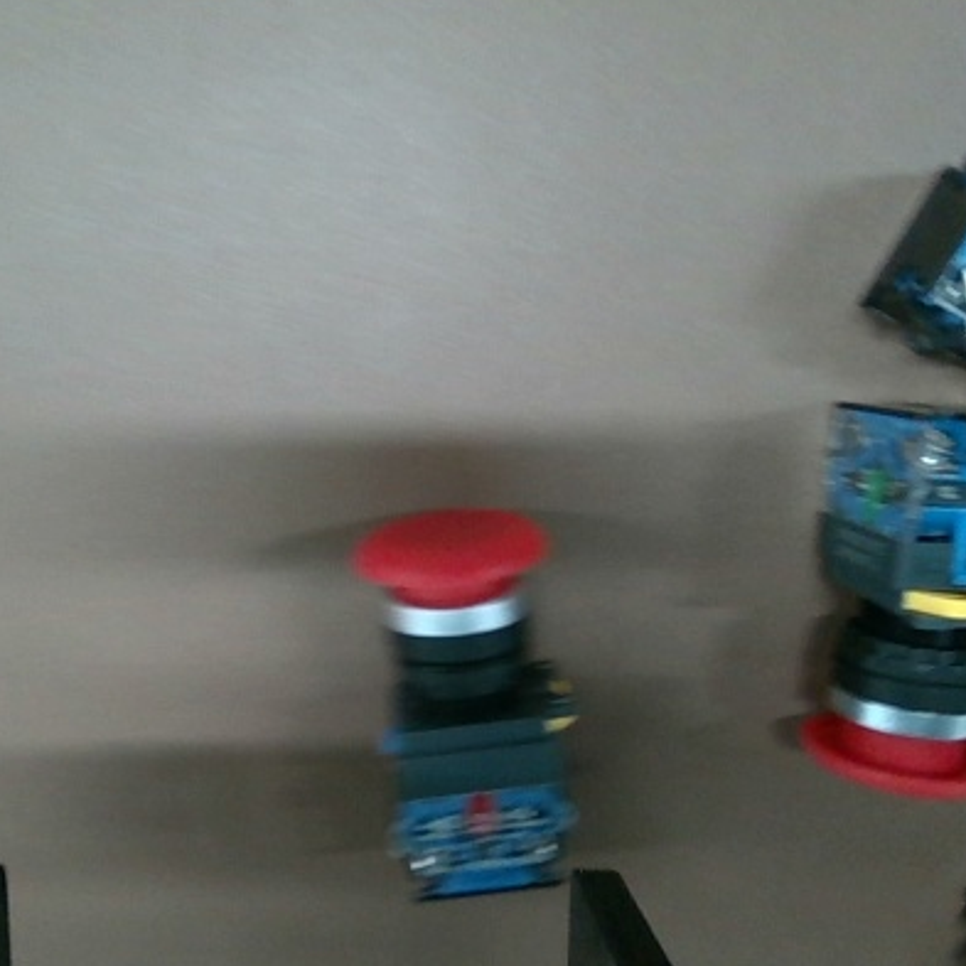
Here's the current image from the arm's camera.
From the tips of the fingers, how far forward along the approach axis is the red-capped button at x=438, y=556? I need it in cm. Round it. Write numbers in words. -> three centimetres
Gripper-to-red-capped button at x=438, y=556 alignment offset, please. I need it in cm. Round it. Write numbers in words. -> three centimetres right, five centimetres up
